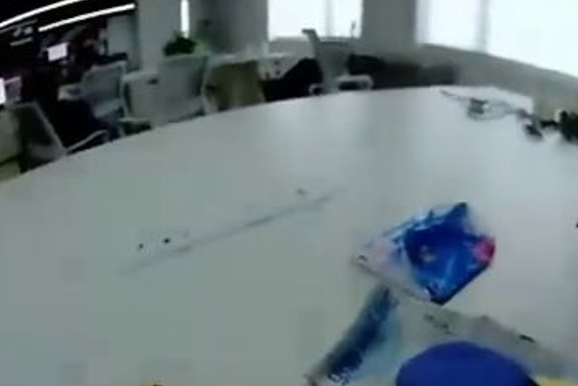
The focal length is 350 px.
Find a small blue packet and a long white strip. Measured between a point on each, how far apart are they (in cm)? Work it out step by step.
Small blue packet: at (433, 252), depth ≈ 33.9 cm
Long white strip: at (120, 9), depth ≈ 386.5 cm
Offset across the image ≈ 499.0 cm
Depth offset = 386.5 - 33.9 = 352.6 cm
Straight-line distance = √(offset across the image² + depth offset²) = √(499.0² + 352.6²) = 611.0 cm
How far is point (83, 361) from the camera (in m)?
0.226
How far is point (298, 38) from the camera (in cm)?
340.1
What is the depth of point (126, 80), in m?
2.195
